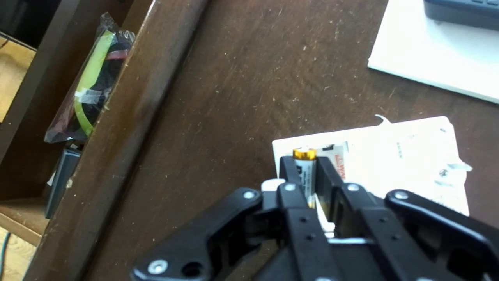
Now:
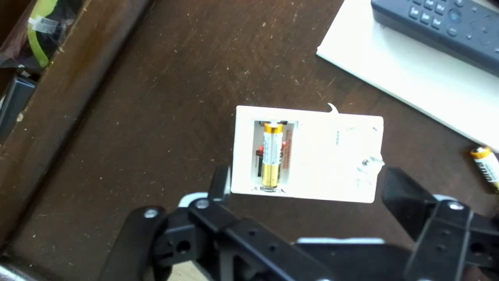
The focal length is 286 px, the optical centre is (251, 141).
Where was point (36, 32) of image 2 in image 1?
[82, 104]
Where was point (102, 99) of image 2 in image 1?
[148, 153]
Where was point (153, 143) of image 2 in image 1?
[205, 192]
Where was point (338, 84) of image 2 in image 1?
[401, 93]
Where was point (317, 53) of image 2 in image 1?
[368, 65]
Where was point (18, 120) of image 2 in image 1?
[67, 186]
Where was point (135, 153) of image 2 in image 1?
[187, 206]
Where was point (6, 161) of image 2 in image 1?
[57, 233]
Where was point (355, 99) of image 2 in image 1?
[425, 107]
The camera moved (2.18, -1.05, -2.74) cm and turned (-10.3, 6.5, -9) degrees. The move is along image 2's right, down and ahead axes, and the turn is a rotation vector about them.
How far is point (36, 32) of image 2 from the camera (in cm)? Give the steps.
In image 1: (82, 104)
Lens distortion: small
Without the rotation = (82, 104) rotated by (10.3, -6.5, 9) degrees = (38, 12)
Parallax in y = 12 - 32 = -20 px
Pixels from centre = 12 - 141 = -129 px
Depth = (focal length * move down - pixels from centre * move ahead) / parallax = (286 * (-1.05) - (-129) * (-2.74)) / (-20) = (-300.3 - 353.46) / (-20) = -653.76 / (-20) = 32.7 cm
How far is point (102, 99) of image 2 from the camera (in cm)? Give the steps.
In image 1: (148, 153)
Lens distortion: small
Without the rotation = (148, 153) rotated by (10.3, -6.5, 9) degrees = (111, 81)
Parallax in y = 81 - 99 = -18 px
Pixels from centre = 81 - 141 = -60 px
Depth = (focal length * move down - pixels from centre * move ahead) / parallax = (286 * (-1.05) - (-60) * (-2.74)) / (-18) = (-300.3 - 164.4) / (-18) = -464.7 / (-18) = 25.8 cm
